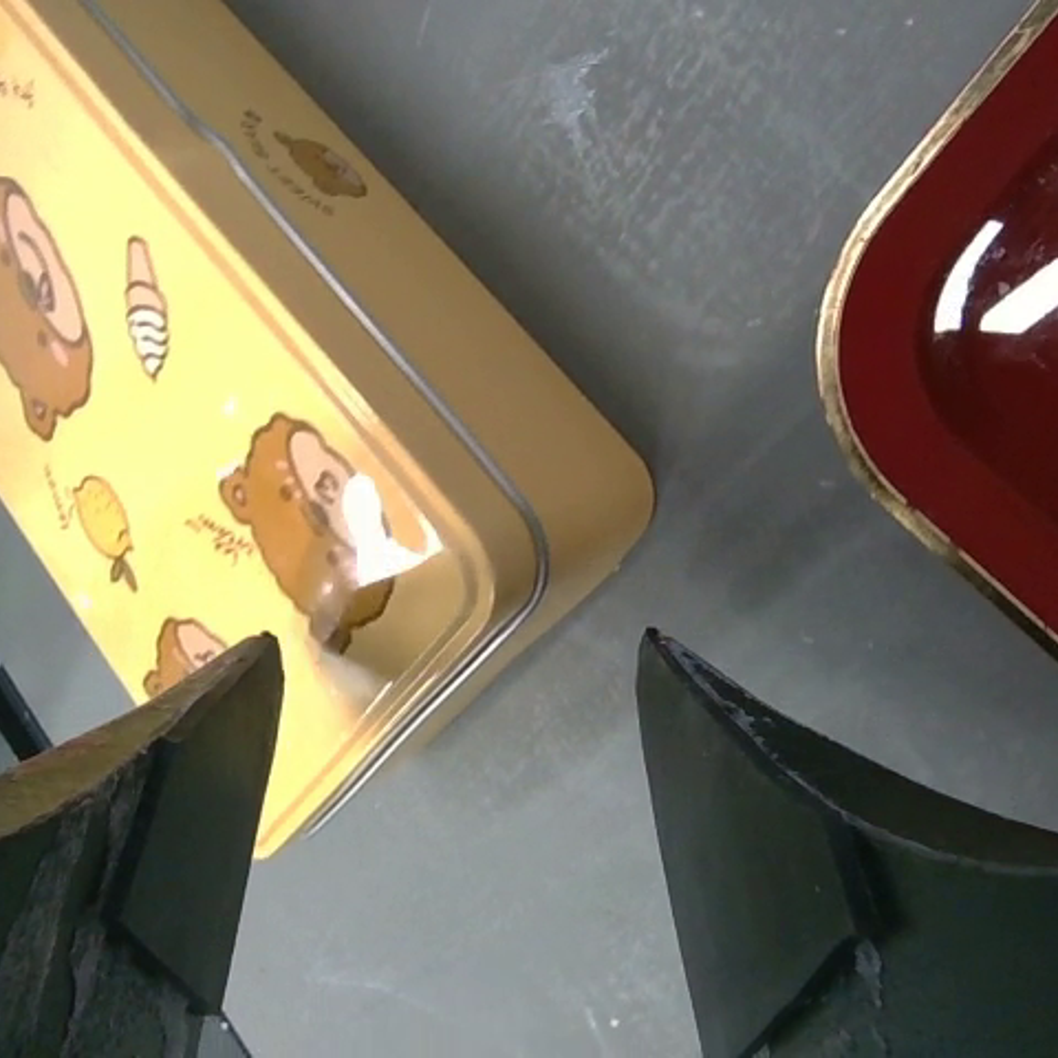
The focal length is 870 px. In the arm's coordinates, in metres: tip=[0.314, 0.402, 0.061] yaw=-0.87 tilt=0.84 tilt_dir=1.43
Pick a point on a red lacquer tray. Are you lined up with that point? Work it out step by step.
Red lacquer tray: pixel (1001, 340)
Where the gripper would land, going straight down: (458, 653)
Error right in the picture: about 0.071 m
Error up in the picture: about 0.054 m
Picture right, in the arm's axes = (cos(yaw), sin(yaw)) = (cos(-0.87), sin(-0.87)) = (0.645, -0.764)
Picture up, in the arm's axes = (-sin(yaw), cos(yaw)) = (0.764, 0.645)
Move = error right * picture right + error up * picture up = 0.071 * (0.645, -0.764) + 0.054 * (0.764, 0.645) = (0.087, -0.019) m
New position = tip + move = (0.314, 0.402) + (0.087, -0.019) = (0.401, 0.383) m
Length of the move = sqrt(0.087^2 + (-0.019)^2) = 0.089 m
Lined up (within 0.02 m)? 0.089 >= 0.02, so no
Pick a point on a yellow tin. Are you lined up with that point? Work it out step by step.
Yellow tin: pixel (243, 402)
Where the gripper would land, going straight down: (458, 653)
Error right in the picture: about -0.033 m
Error up in the picture: about 0.042 m
Picture right, in the arm's axes = (cos(yaw), sin(yaw)) = (cos(-0.87), sin(-0.87)) = (0.645, -0.764)
Picture up, in the arm's axes = (-sin(yaw), cos(yaw)) = (0.764, 0.645)
Move = error right * picture right + error up * picture up = -0.033 * (0.645, -0.764) + 0.042 * (0.764, 0.645) = (0.011, 0.052) m
New position = tip + move = (0.314, 0.402) + (0.011, 0.052) = (0.325, 0.454) m
Length of the move = sqrt(0.011^2 + 0.052^2) = 0.053 m
Lined up (within 0.02 m)? 0.053 >= 0.02, so no
